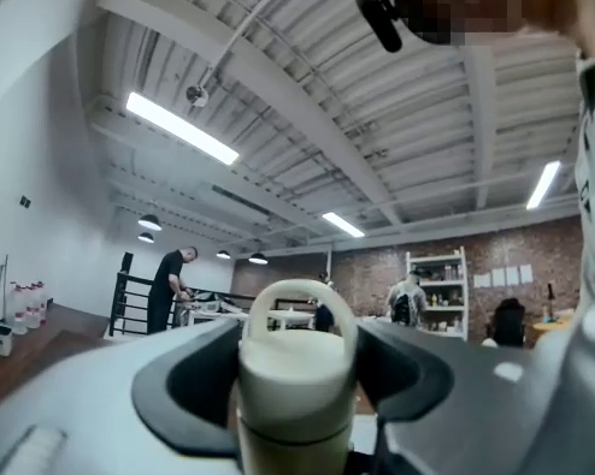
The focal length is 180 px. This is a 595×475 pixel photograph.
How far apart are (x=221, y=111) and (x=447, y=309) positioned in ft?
14.412

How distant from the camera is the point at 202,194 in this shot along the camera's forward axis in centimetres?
317.9

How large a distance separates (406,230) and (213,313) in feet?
12.827

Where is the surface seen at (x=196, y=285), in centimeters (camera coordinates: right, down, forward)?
(-318.6, 154.1, 519.8)

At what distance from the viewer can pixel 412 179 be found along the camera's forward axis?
2.566 m

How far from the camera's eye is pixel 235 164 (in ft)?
8.883

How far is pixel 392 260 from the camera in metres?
3.815

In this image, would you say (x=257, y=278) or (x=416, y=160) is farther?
(x=257, y=278)

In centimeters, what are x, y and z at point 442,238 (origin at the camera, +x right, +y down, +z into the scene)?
(299.2, 2.8, 318.2)

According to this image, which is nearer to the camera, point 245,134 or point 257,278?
point 245,134

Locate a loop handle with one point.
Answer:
(301, 292)

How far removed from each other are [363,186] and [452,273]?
2.137 m

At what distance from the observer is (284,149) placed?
2.344 meters

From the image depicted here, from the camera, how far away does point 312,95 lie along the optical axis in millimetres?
1544

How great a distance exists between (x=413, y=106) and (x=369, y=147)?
2.451ft

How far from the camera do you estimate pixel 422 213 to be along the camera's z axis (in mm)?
3400

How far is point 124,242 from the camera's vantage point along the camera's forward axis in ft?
13.928

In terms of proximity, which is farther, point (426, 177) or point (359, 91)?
point (426, 177)
